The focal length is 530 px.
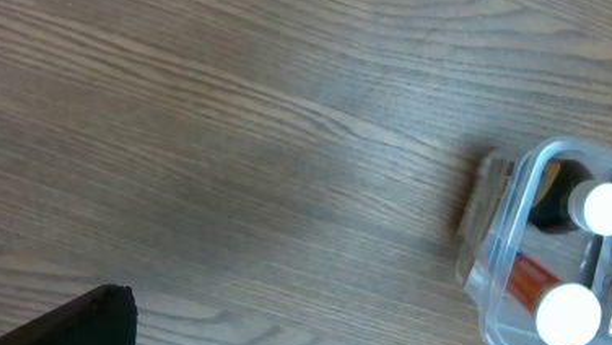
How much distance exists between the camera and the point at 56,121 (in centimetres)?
38.2

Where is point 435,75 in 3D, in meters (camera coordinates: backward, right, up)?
(-0.380, 0.096, 0.072)

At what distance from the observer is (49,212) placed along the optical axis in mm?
389

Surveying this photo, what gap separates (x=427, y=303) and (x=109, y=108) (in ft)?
0.874

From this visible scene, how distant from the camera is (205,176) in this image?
38.7 centimetres

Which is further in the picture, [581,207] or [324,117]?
[324,117]

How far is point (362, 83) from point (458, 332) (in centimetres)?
20.3

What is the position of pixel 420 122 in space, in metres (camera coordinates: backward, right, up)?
(-0.384, 0.085, 0.037)

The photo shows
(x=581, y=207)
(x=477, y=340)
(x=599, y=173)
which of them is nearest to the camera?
(x=581, y=207)

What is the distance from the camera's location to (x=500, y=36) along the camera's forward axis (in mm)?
378

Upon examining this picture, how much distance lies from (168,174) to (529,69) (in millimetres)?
276

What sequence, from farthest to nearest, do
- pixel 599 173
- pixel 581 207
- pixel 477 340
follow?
1. pixel 477 340
2. pixel 599 173
3. pixel 581 207

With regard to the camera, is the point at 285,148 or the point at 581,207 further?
the point at 285,148

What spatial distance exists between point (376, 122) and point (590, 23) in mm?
186

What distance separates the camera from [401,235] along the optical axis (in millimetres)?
393

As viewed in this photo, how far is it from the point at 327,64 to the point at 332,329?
0.636ft

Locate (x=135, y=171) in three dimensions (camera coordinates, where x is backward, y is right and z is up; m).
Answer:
(-0.386, -0.115, 0.002)

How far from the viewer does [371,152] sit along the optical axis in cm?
38.6

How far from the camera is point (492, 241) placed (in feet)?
1.092

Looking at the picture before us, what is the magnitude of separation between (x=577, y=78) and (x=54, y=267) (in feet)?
1.318

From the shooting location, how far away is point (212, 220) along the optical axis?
390mm

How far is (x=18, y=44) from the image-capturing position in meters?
0.377
